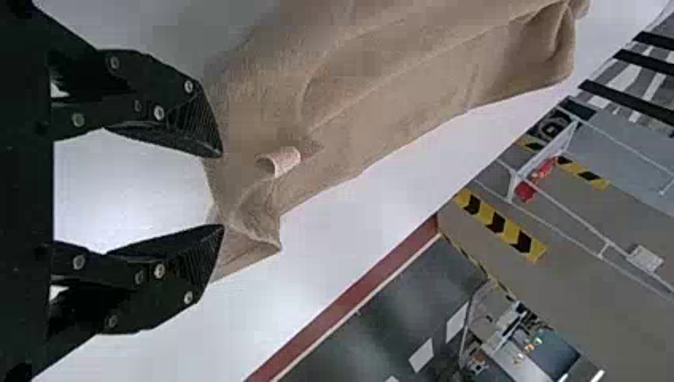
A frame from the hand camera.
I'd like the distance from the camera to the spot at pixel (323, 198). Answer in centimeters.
approximately 39.5cm
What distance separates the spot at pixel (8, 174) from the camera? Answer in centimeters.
approximately 9.3cm
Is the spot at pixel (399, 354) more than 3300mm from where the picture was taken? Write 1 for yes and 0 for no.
1
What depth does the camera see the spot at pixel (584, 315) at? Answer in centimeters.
approximately 203.3cm
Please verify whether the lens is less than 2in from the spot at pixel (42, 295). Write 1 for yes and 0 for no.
0
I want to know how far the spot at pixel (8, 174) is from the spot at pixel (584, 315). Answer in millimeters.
approximately 2583mm
